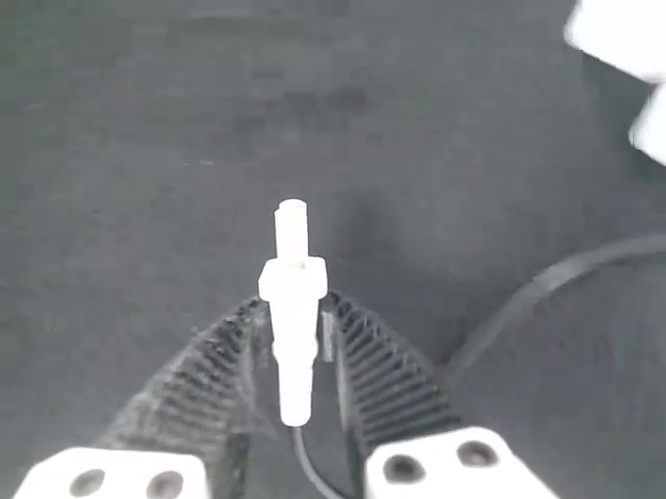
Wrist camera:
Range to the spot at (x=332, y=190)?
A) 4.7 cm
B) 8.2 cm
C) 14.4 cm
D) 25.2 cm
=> C)
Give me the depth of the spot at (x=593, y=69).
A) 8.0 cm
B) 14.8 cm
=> B)
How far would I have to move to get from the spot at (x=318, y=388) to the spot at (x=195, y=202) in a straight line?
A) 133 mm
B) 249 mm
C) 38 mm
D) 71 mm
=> D)
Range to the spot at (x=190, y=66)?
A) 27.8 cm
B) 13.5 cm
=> B)
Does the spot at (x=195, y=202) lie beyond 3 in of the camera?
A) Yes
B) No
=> A)
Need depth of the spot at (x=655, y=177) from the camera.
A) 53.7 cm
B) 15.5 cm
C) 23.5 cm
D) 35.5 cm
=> B)
